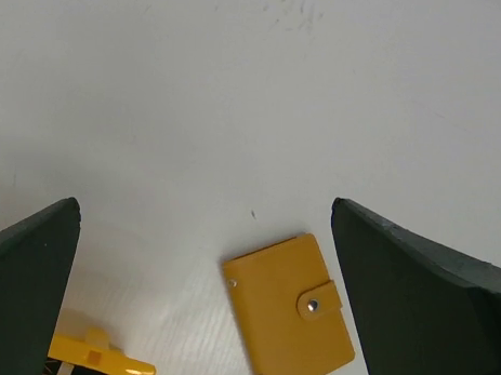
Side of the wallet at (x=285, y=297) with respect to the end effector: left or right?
Right.

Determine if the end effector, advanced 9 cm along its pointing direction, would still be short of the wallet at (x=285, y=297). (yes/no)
No.

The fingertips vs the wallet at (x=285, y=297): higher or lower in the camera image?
Higher.

